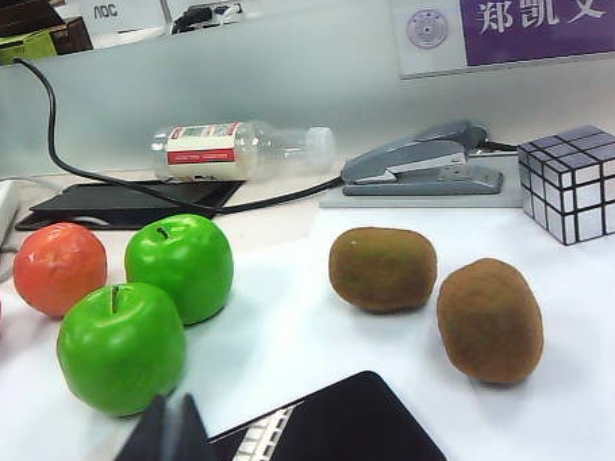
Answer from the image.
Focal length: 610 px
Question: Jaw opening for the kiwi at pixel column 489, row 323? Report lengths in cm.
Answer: 5.1

